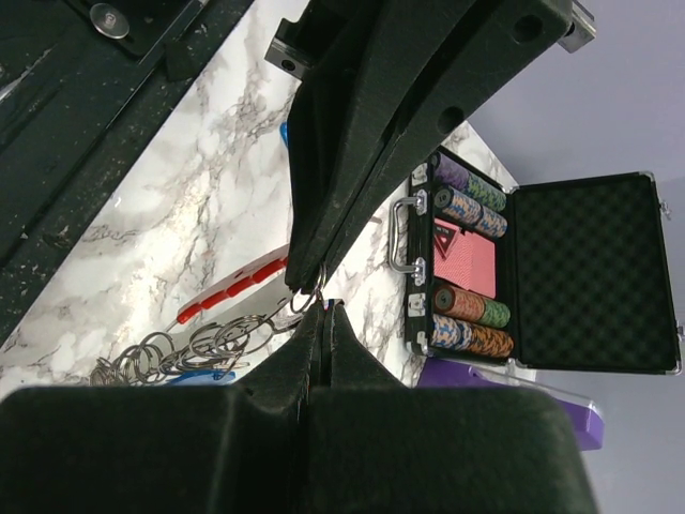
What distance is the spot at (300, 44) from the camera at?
That's 0.170 m.
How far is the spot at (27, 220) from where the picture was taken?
Roughly 0.301 m from the viewpoint.
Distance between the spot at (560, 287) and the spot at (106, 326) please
Just about 0.609 m.
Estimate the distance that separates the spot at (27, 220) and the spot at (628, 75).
approx 0.772 m
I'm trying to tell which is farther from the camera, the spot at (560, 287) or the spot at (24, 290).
That would be the spot at (560, 287).
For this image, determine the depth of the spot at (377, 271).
I'd say 0.525 m.
